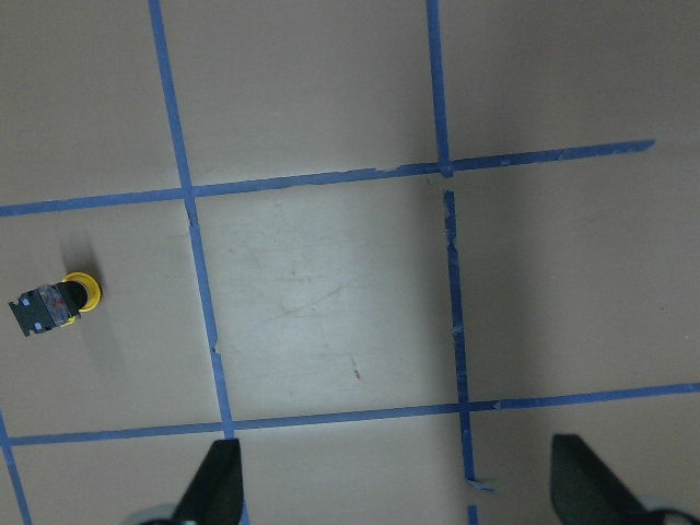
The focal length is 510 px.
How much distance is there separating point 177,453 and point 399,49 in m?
0.454

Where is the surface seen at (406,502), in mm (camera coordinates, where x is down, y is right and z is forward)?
(250, 56, 532)

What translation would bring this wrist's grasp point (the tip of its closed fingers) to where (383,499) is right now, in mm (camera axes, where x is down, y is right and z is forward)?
(189, 19, 372)

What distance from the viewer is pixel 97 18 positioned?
1.462 ft

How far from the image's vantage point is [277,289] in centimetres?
49.0

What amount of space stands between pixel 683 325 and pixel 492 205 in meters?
0.219

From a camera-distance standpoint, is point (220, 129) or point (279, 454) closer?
point (220, 129)

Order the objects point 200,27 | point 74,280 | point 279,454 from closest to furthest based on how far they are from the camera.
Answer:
point 200,27
point 74,280
point 279,454

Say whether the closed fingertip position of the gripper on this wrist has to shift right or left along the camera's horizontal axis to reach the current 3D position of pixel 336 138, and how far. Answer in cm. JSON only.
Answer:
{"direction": "left", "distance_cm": 2.8}

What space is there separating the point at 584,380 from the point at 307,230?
1.008 feet

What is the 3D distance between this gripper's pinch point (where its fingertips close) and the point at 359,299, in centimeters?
33.0

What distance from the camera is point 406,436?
517 millimetres

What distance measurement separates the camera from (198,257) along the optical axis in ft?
1.597

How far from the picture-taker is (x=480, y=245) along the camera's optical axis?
18.68 inches

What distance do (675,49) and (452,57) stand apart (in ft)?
0.628

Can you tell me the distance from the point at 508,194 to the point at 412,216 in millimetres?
89

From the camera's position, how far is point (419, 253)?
478 millimetres

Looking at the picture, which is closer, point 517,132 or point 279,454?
point 517,132

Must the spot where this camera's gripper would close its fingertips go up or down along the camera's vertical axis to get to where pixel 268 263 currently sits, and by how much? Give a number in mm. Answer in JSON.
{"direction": "up", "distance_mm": 59}

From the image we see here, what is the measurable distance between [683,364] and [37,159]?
2.119 feet

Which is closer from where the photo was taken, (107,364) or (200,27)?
(200,27)

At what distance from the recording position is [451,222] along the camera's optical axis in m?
0.471

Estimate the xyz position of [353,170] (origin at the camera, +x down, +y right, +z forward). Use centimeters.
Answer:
(-8.7, 0.1, 46.4)

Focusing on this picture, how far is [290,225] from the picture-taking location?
477 mm

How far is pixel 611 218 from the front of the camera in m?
0.465

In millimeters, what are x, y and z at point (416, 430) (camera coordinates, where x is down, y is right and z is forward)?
(168, 64, 515)

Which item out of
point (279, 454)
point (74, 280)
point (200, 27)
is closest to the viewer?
point (200, 27)
